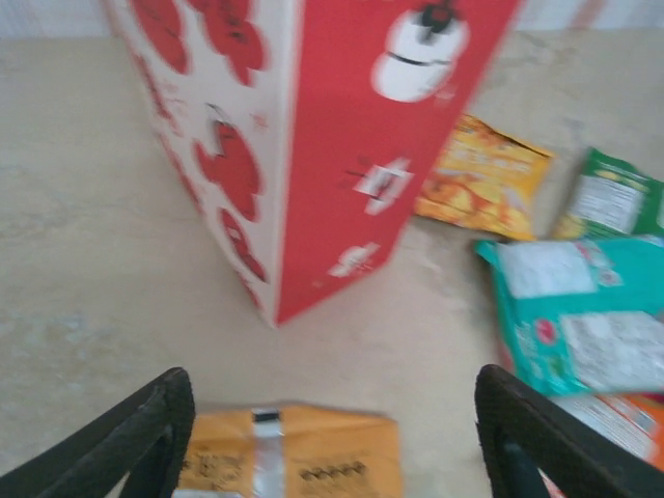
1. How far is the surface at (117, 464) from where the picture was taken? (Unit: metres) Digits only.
0.066
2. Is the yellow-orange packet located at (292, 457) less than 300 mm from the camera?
yes
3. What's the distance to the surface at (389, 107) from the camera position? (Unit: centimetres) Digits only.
16.1
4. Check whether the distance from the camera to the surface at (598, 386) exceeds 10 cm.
yes
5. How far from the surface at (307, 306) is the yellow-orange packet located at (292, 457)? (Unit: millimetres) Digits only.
99
